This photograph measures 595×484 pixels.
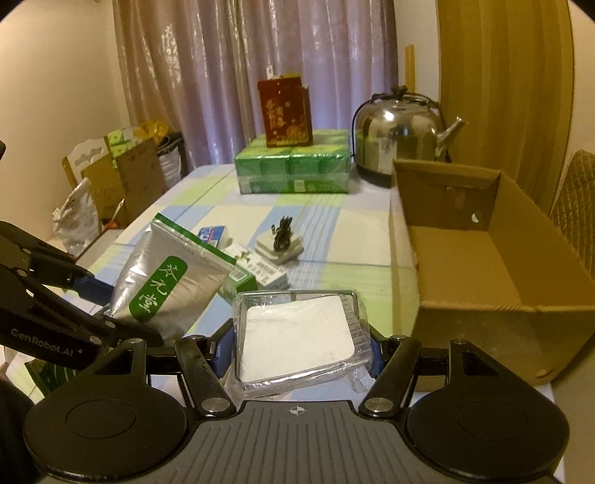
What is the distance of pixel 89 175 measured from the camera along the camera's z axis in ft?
3.420

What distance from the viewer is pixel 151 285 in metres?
0.176

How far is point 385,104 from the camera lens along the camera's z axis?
0.573m

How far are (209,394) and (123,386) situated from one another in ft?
0.077

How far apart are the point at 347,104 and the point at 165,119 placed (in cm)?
118.3

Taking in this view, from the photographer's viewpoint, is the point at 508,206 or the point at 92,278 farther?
the point at 508,206

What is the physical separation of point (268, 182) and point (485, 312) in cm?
54.6

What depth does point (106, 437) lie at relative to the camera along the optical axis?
0.124ft

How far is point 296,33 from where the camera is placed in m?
1.162

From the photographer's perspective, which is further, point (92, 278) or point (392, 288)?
point (392, 288)

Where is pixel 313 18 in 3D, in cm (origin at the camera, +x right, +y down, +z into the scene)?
(9.1, -129.2, 108.6)

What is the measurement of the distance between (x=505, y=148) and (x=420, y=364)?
869 mm

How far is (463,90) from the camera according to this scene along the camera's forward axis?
21.86 inches

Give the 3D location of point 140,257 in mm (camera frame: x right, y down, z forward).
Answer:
(-118, -1, 188)

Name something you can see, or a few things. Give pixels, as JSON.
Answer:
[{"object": "clear plastic case", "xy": [297, 338]}]

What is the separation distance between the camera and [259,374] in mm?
104

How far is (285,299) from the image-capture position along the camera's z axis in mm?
142

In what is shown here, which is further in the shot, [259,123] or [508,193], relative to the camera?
[259,123]
